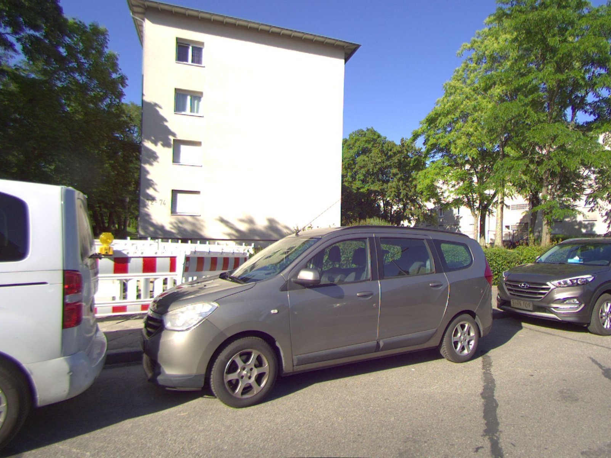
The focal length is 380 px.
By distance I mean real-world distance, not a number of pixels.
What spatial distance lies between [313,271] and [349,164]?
153 feet

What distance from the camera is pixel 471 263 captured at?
16.0 ft

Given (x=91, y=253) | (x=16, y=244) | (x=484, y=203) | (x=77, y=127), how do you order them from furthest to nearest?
1. (x=484, y=203)
2. (x=77, y=127)
3. (x=91, y=253)
4. (x=16, y=244)

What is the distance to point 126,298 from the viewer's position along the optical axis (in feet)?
26.4

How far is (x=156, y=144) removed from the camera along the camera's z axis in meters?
21.4

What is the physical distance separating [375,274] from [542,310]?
3.99 m

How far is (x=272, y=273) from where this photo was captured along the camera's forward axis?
3684mm

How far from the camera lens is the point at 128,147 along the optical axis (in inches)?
994

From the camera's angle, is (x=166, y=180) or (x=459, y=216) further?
(x=459, y=216)

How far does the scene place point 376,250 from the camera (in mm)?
4160

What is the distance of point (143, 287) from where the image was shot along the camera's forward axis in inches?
335

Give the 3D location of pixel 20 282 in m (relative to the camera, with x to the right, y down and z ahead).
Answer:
(-2.01, 0.37, 2.80)

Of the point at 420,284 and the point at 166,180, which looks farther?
the point at 166,180

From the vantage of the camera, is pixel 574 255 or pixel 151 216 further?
pixel 151 216

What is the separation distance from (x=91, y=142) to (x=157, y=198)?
1052cm

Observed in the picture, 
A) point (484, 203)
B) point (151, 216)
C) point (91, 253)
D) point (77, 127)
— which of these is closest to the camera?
point (91, 253)

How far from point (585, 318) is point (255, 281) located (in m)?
5.79

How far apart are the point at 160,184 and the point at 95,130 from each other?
1095 cm

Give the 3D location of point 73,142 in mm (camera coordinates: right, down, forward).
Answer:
(-13578, -4887, 23042)

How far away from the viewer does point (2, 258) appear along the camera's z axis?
2.70 meters

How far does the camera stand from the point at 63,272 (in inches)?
115

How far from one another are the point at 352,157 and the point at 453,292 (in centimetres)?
4709

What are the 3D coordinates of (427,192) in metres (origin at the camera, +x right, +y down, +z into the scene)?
(10.77, -3.06, 32.44)
